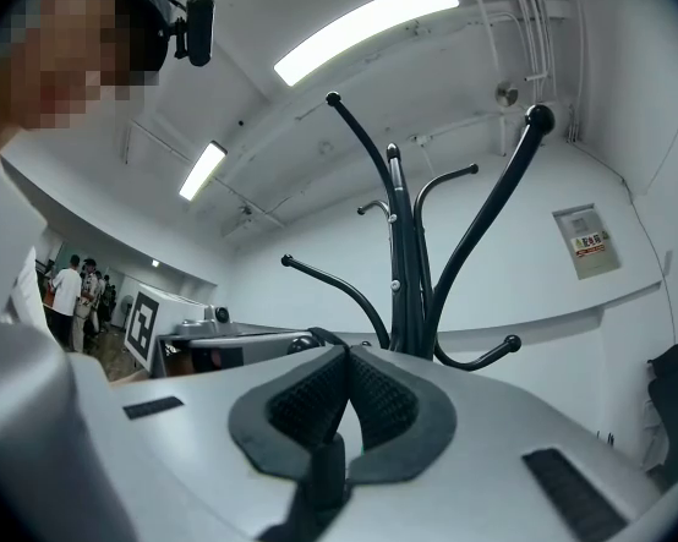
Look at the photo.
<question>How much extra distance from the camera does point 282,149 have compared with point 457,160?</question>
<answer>41 cm.</answer>
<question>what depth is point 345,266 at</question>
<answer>186 cm.</answer>
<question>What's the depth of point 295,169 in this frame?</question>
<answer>215 cm.</answer>
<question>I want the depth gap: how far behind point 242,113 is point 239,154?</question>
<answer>31 cm.</answer>
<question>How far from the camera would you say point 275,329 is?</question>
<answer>219 cm.</answer>
